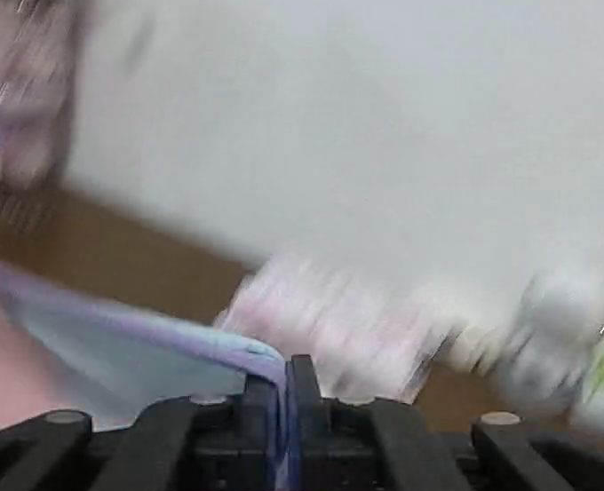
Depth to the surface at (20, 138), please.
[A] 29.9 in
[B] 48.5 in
A

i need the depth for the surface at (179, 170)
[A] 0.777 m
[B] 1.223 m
A

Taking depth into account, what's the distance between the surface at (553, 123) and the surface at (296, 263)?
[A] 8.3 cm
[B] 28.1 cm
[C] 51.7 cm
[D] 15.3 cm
B

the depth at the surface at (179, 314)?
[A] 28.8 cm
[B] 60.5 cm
B

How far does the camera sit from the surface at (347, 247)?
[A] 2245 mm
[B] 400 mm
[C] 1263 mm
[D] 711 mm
D

